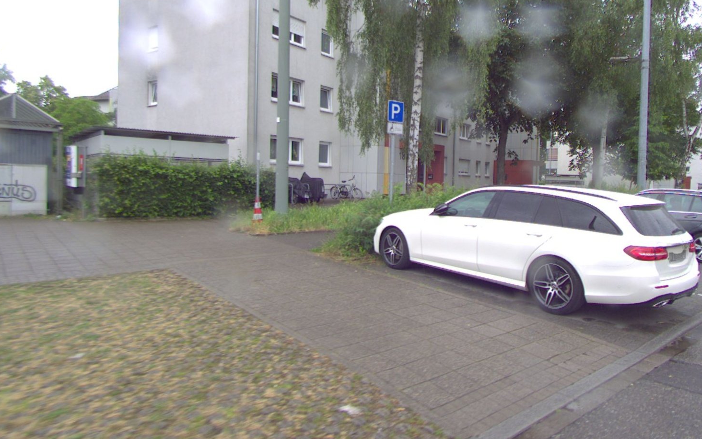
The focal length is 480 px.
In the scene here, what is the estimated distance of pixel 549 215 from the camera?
19.0 feet

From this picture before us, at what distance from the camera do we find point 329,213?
490 inches

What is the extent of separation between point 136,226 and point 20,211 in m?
4.59

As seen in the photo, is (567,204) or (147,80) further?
(147,80)

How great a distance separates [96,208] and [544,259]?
37.0ft

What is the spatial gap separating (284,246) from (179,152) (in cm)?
713

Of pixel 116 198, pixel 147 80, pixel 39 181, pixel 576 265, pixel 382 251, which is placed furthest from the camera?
pixel 147 80

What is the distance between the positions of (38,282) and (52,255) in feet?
6.01

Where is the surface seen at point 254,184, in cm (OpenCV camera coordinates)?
(-295, -105, 1500)

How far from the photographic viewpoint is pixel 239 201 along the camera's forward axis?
48.4ft

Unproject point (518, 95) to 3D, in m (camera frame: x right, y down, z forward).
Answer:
(8.64, -6.13, 23.71)

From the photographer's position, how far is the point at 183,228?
1164 centimetres

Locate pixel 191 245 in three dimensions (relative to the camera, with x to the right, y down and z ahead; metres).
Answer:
(-2.99, 0.47, 9.27)

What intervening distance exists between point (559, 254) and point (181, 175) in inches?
424

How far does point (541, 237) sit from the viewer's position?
18.8 feet

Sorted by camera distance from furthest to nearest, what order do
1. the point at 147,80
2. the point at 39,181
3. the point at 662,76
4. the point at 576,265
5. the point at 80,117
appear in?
the point at 80,117 → the point at 147,80 → the point at 662,76 → the point at 39,181 → the point at 576,265

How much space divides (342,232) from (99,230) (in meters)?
5.59

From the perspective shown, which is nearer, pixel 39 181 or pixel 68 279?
pixel 68 279

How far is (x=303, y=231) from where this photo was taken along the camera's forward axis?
37.4 feet

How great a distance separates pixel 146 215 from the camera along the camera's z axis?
13.3 m

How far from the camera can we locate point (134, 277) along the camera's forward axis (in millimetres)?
6716

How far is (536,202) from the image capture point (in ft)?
19.4

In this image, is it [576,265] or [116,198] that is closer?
[576,265]
